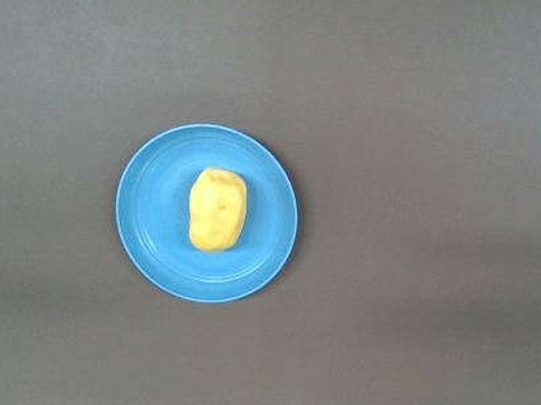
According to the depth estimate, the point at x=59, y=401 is 0.644 m from the camera.
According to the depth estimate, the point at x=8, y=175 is 0.605 m from the camera.
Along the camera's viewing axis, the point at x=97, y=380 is 0.635 m out.
